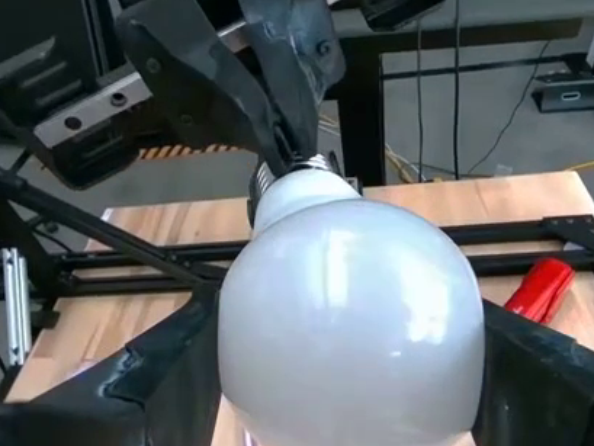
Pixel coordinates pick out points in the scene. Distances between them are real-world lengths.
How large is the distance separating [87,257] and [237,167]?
152.8cm

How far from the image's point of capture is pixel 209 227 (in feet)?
2.43

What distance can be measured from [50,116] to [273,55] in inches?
3.72

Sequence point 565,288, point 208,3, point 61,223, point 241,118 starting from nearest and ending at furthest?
point 241,118 → point 208,3 → point 565,288 → point 61,223

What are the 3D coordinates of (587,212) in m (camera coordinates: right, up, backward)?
(0.392, 0.014, -0.636)

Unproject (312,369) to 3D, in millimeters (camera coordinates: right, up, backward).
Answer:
(3, -26, -83)

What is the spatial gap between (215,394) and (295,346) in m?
0.02

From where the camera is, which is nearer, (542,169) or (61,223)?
(61,223)

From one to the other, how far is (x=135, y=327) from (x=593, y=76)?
2.51m

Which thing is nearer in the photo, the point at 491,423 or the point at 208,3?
the point at 491,423

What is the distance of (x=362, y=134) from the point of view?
2.664ft

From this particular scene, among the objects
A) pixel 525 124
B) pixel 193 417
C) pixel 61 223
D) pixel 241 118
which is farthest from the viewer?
pixel 525 124

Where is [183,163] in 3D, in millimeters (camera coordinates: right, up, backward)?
(-552, 290, -2295)

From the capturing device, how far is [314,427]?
8.4cm

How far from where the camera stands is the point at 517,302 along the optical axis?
0.50 m

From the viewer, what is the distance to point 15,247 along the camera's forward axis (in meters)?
0.61

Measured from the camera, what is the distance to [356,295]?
0.08m

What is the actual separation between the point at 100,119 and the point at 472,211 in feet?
1.95

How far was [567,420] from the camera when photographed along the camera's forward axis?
63mm

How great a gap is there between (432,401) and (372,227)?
0.03 metres

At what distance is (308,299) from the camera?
0.278ft

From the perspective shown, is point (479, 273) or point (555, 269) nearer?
point (555, 269)

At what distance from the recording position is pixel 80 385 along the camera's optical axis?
6.1cm
